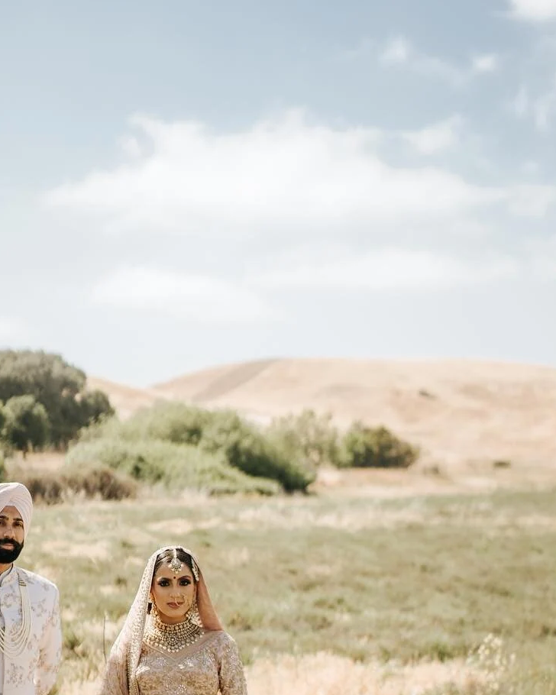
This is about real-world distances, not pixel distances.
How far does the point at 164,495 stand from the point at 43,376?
90.2 feet

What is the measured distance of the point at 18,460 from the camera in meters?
38.3

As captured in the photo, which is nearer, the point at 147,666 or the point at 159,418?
the point at 147,666

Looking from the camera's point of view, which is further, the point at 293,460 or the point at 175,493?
the point at 293,460

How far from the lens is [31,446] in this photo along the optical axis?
5162cm

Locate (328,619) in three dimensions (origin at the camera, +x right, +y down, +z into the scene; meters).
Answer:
(0.87, 4.62, 13.63)

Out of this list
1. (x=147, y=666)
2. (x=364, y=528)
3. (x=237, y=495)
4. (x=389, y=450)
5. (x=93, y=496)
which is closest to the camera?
(x=147, y=666)

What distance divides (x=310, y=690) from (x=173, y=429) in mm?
40268

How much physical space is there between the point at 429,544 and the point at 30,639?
21181 millimetres

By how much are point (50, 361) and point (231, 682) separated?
62.8 meters

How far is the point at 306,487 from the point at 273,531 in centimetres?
2668

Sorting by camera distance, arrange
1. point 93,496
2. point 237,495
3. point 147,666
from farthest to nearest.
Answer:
1. point 237,495
2. point 93,496
3. point 147,666

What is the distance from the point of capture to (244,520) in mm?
27730

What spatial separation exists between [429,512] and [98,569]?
19069 mm

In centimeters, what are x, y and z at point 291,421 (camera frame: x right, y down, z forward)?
(107, 628, 6884)

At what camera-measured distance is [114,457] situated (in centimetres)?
4237

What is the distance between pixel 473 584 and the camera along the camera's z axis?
1811cm

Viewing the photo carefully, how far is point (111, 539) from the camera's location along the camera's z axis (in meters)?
20.0

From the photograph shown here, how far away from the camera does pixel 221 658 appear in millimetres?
3901

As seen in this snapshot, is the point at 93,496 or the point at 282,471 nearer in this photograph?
the point at 93,496

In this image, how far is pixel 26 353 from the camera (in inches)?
2527

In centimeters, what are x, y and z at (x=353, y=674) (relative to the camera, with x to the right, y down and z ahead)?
(93, 402, 977)

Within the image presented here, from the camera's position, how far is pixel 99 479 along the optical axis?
36135 millimetres
